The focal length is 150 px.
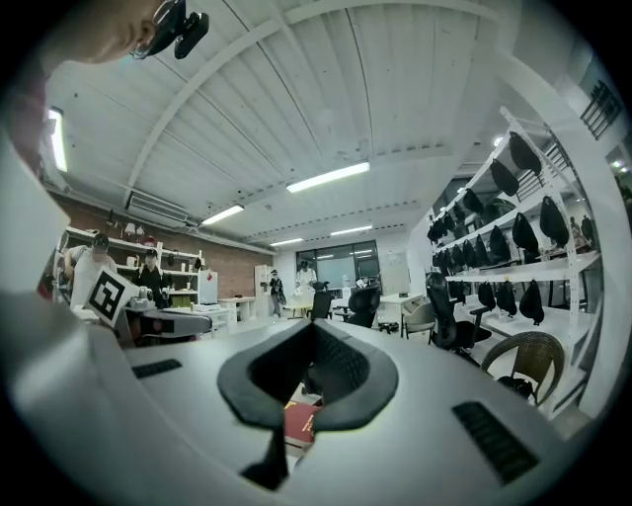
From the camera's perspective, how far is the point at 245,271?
5.000m

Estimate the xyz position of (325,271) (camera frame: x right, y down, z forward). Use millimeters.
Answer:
(288, 716, 4520)

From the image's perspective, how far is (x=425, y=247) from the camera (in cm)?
413.3

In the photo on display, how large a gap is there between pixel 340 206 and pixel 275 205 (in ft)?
4.980

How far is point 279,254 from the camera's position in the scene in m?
4.720

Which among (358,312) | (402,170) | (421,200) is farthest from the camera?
(421,200)

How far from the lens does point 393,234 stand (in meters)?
4.317

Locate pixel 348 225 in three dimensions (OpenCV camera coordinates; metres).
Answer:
(0.929, -0.640, 4.232)

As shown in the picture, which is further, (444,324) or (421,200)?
(421,200)

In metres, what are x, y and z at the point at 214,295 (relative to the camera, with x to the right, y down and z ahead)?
(-2.573, 1.225, 3.277)

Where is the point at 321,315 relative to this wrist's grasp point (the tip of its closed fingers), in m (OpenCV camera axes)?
(0.082, 0.881, 1.839)

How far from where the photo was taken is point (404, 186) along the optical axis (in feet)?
8.833

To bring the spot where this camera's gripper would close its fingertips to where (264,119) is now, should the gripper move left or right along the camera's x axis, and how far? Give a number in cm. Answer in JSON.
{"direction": "left", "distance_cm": 56.9}

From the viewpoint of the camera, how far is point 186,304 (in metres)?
2.617

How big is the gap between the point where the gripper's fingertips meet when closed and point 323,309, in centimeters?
202.9

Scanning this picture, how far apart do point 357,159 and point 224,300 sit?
4657 mm

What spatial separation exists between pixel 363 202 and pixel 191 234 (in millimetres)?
4528

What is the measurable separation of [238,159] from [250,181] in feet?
1.705

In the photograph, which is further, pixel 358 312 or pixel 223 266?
pixel 223 266

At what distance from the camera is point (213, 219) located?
8.872 ft

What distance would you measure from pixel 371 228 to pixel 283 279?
122.90 inches

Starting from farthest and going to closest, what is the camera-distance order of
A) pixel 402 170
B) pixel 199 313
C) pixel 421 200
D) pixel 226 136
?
pixel 421 200 → pixel 402 170 → pixel 199 313 → pixel 226 136

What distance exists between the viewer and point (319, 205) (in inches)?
131.62

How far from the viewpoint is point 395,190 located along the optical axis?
2851mm

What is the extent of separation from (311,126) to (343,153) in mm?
514

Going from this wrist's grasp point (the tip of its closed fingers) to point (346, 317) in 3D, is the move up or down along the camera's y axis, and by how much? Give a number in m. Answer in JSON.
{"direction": "down", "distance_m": 0.901}

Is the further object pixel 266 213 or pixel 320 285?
pixel 266 213
